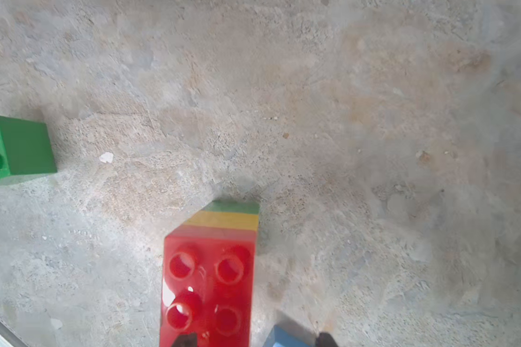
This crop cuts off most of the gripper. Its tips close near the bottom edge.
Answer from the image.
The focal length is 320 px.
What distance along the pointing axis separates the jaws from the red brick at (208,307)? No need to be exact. about 21 millimetres
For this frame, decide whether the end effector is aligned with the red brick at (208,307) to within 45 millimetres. yep
